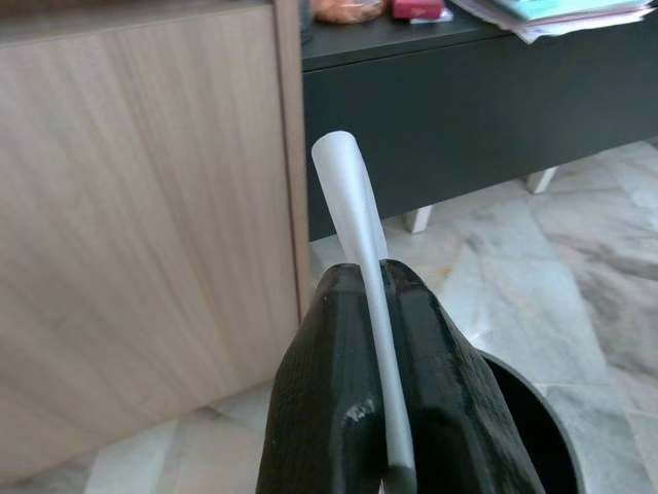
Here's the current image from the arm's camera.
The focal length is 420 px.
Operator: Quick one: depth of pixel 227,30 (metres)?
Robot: 0.269
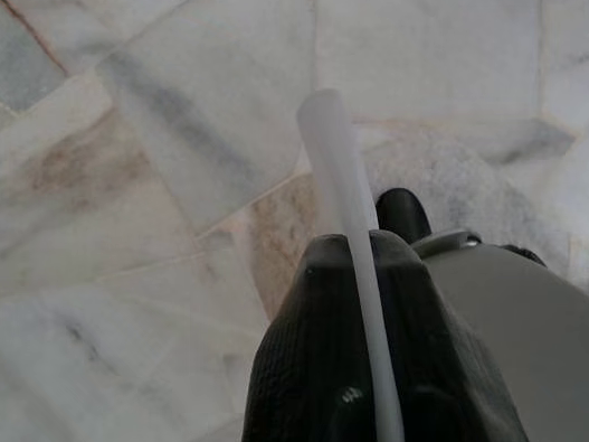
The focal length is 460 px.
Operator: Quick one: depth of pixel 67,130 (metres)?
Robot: 0.710
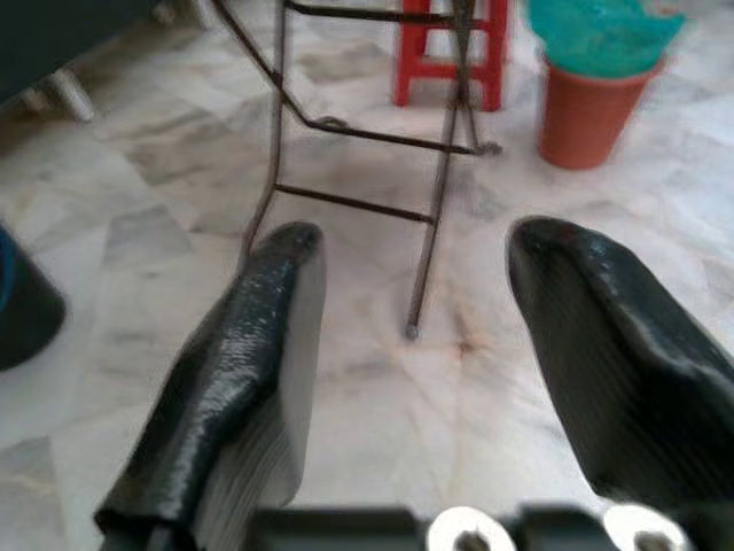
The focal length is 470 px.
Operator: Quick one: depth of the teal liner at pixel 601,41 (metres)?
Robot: 0.927
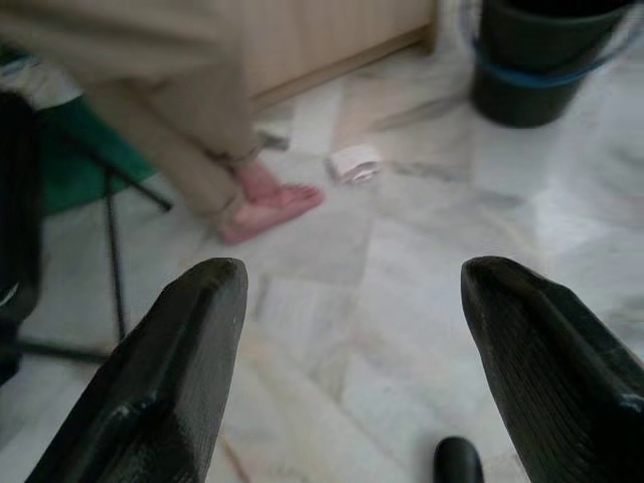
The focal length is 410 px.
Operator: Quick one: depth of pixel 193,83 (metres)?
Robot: 0.437
